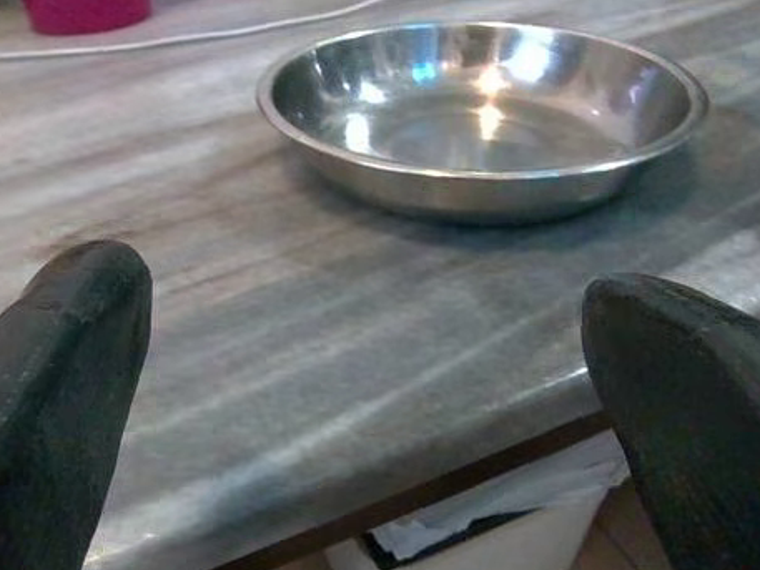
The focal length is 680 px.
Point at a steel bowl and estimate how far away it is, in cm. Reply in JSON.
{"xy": [484, 122], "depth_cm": 27.2}
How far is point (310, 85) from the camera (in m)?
0.279
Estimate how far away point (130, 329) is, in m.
0.091
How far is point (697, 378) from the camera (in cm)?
7.4
